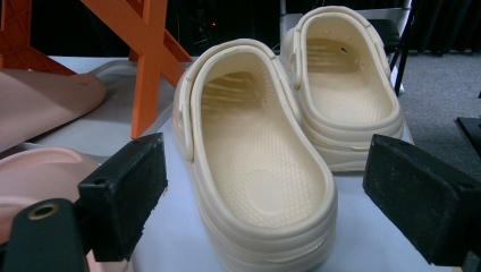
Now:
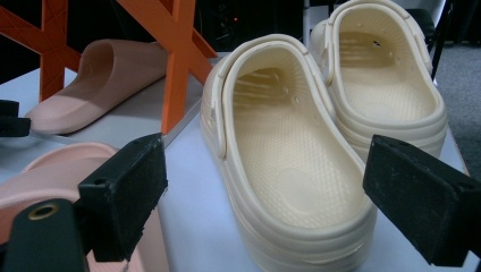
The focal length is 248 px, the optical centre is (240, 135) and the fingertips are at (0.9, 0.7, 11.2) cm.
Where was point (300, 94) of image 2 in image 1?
[269, 98]
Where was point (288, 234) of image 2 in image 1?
[252, 234]
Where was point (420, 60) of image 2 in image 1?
[379, 66]
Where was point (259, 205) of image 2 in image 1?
[224, 207]
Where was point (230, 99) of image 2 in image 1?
[199, 101]
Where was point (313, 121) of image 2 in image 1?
[281, 124]
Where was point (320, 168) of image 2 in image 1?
[286, 169]
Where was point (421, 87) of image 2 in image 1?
[381, 91]
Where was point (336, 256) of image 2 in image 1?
[297, 254]
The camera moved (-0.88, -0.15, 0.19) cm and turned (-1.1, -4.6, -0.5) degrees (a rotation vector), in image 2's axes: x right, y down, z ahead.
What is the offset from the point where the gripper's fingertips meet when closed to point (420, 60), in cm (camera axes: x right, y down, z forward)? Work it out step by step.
Match in image 1: (379, 66)
Lens distortion: small
With the camera's turn undone = (379, 66) rotated by (1.1, 4.6, 0.5) degrees = (408, 59)
Disparity in x = 408 - 420 = -12 px
Pixels from centre = 408 - 240 = 168 px
Depth = (focal length · move right - pixels from centre · move ahead) / disparity = (248 · (-0.88) - 168 · 0.19) / (-12) = (-218.24 - 31.92) / (-12) = -250.16 / (-12) = 20.8 cm
Right of the camera ≈ 15.3 cm
Down from the camera ≈ -6.4 cm
From the fingertips = (right, down, depth) - fingertips = (15.3, -6.4, 20.8) - (0.9, 0.7, 11.2) = (14.4, -7.1, 9.6) cm
Between the fingers? no
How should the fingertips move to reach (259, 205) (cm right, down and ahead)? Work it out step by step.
Match in image 1: (224, 207)
Lens distortion: small
With the camera's turn undone = (224, 207) rotated by (1.1, 4.6, 0.5) degrees = (243, 202)
Disparity in x = 243 - 259 = -16 px
Pixels from centre = 243 - 240 = 3 px
Depth = (focal length · move right - pixels from centre · move ahead) / disparity = (248 · (-0.88) - 3 · 0.19) / (-16) = (-218.24 - 0.57) / (-16) = -218.81 / (-16) = 13.7 cm
Right of the camera = (x - centre x) · depth / focal length = (259 - 240) · 13.7 / 248 = 1.0 cm
Down from the camera = (y - centre y) · depth / focal length = (205 - 135) · 13.7 / 248 = 3.9 cm
From the fingertips = (right, down, depth) - fingertips = (1.0, 3.9, 13.7) - (0.9, 0.7, 11.2) = (0.1, 3.2, 2.5) cm
Between the fingers? no
